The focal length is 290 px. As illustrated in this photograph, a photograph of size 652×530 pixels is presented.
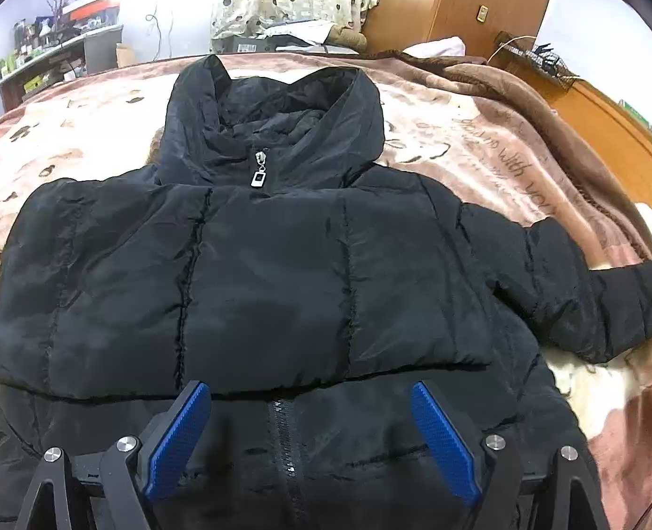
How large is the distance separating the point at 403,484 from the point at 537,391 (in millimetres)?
143

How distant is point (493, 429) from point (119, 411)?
0.788 ft

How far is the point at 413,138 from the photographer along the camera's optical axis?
1.569ft

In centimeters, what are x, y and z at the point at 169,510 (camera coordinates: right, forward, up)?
(-8.1, 9.2, -12.4)

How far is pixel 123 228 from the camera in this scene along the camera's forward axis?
6.02 inches

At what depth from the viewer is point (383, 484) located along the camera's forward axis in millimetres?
127

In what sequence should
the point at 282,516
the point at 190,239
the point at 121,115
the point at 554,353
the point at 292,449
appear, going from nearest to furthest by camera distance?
1. the point at 282,516
2. the point at 292,449
3. the point at 190,239
4. the point at 554,353
5. the point at 121,115

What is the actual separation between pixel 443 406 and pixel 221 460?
11.9 cm

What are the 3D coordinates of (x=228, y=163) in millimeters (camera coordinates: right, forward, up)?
(-93, 261, 101)

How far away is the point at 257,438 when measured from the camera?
0.451 ft

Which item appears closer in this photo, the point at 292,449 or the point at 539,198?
the point at 292,449

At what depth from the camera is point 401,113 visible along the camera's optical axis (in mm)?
570

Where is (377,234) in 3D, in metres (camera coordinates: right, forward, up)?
(0.037, 0.208, 0.023)

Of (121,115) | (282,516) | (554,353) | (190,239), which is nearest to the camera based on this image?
(282,516)

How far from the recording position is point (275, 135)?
321 mm

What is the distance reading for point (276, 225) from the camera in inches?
7.17

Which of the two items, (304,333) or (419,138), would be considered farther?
(419,138)

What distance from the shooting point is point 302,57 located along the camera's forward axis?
77.4cm

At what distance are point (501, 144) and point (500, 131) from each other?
4.9 centimetres

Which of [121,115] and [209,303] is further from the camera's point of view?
[121,115]

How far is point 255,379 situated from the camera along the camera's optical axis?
14.4cm

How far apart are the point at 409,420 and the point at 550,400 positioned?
0.14 m

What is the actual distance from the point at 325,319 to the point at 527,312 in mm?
198
